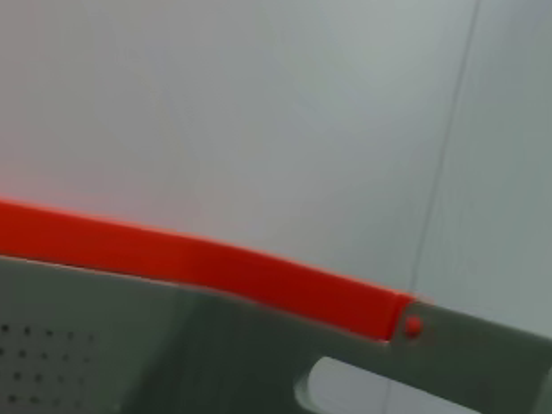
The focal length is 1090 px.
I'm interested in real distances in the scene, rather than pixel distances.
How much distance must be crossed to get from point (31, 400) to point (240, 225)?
144 millimetres

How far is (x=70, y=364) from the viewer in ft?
1.634

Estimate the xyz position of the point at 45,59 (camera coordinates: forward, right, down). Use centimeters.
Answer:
(48.4, -9.9, -6.3)

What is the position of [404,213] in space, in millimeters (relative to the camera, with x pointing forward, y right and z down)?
(662, 79, 4)

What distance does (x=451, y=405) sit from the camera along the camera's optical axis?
0.732 m

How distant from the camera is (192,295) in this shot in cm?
52.8

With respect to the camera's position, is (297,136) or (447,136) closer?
(297,136)

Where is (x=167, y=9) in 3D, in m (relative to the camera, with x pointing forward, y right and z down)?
(0.521, -0.051, -0.092)

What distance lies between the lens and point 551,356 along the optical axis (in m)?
0.405

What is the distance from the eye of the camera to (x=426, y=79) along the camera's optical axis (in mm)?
652

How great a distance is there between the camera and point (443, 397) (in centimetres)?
44.4

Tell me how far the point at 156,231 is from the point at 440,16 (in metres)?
0.239

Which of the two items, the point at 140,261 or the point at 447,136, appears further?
the point at 447,136

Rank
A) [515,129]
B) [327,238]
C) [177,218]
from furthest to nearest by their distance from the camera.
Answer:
1. [515,129]
2. [327,238]
3. [177,218]

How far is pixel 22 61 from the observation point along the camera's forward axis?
47.7cm

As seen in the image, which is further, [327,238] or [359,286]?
[327,238]

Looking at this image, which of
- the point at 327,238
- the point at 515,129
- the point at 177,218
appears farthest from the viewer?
the point at 515,129

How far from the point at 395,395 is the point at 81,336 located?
26.0 centimetres

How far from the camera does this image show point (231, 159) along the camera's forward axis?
56.2 centimetres

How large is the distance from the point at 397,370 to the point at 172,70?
0.181m

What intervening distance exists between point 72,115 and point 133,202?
0.054 metres

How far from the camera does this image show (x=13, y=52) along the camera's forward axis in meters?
0.474

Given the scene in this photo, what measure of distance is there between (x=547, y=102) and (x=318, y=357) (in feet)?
1.079
